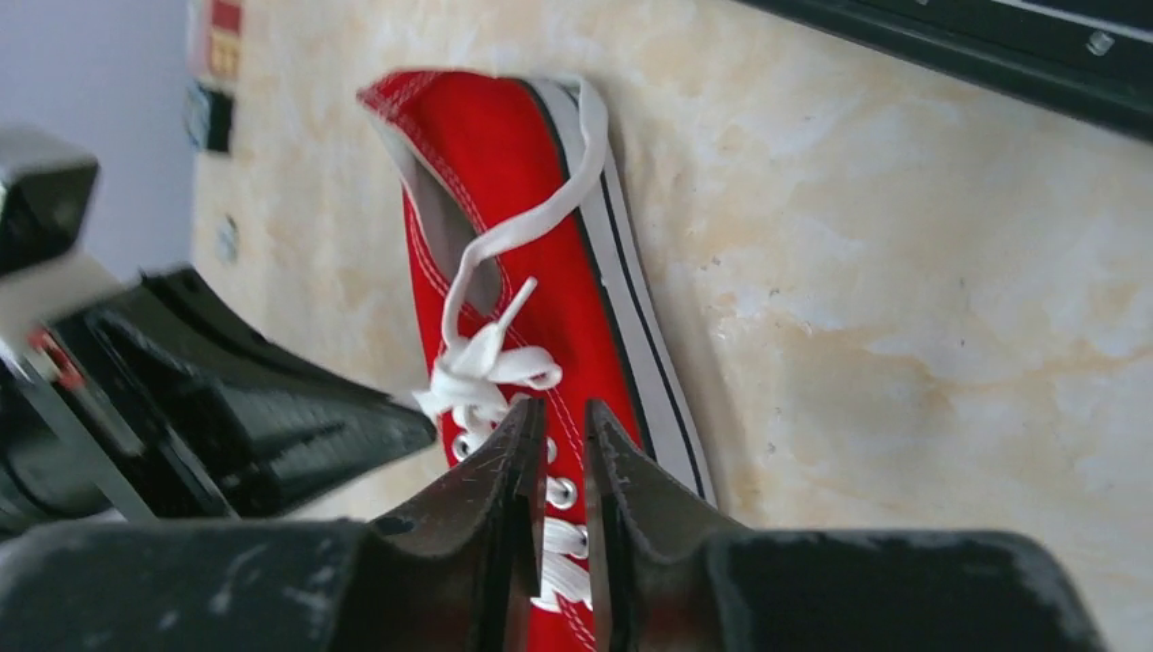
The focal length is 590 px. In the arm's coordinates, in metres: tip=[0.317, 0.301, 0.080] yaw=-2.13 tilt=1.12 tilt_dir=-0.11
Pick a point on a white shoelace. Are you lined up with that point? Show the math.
White shoelace: at (473, 366)
Where the gripper would land if lowered straight down: (662, 404)
Offset right in the image ≈ -0.040 m
Offset up in the image ≈ 0.011 m
Image right, in the arm's axes = (cos(yaw), sin(yaw)) = (cos(-2.13), sin(-2.13)) = (-0.531, -0.848)
Image up, in the arm's axes = (-sin(yaw), cos(yaw)) = (0.848, -0.531)
Move = offset right * image right + offset up * image up = -0.040 * (-0.531, -0.848) + 0.011 * (0.848, -0.531) = (0.031, 0.028) m
Target = tip + move = (0.317, 0.301) + (0.031, 0.028) = (0.348, 0.329) m
Distance to move = sqrt(0.031^2 + 0.028^2) = 0.042 m
Lined up (within 0.02 m)? 0.042 >= 0.02, so no
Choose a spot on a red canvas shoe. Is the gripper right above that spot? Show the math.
Red canvas shoe: at (535, 309)
Where the gripper would land if lowered straight down: (662, 404)
Offset right in the image ≈ -0.036 m
Offset up in the image ≈ 0.032 m
Image right, in the arm's axes = (cos(yaw), sin(yaw)) = (cos(-2.13), sin(-2.13)) = (-0.531, -0.848)
Image up, in the arm's axes = (-sin(yaw), cos(yaw)) = (0.848, -0.531)
Move = offset right * image right + offset up * image up = -0.036 * (-0.531, -0.848) + 0.032 * (0.848, -0.531) = (0.046, 0.014) m
Target = tip + move = (0.317, 0.301) + (0.046, 0.014) = (0.363, 0.315) m
Distance to move = sqrt(0.046^2 + 0.014^2) = 0.048 m
Lined up (within 0.02 m)? 0.048 >= 0.02, so no
